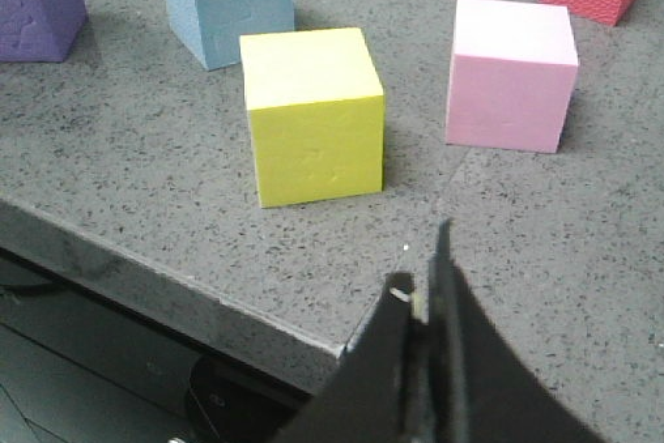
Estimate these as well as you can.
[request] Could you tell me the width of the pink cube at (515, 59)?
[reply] roughly 6.3cm
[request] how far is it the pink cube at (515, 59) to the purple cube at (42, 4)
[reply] roughly 27.1cm
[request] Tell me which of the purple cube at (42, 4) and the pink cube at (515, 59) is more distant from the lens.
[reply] the purple cube
